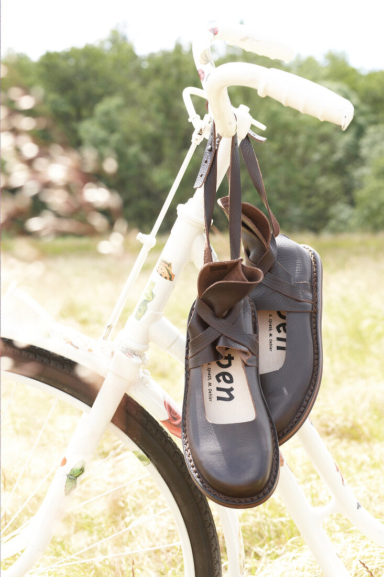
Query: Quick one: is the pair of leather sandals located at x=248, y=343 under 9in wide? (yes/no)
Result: Yes.
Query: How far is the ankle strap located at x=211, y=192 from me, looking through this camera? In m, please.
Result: 0.809
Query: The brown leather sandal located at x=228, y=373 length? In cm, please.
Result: 42.3
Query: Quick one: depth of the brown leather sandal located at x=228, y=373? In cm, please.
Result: 84.6
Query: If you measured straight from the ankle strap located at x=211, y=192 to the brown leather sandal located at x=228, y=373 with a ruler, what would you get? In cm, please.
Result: 21.2
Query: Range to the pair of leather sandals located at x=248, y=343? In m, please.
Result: 0.822
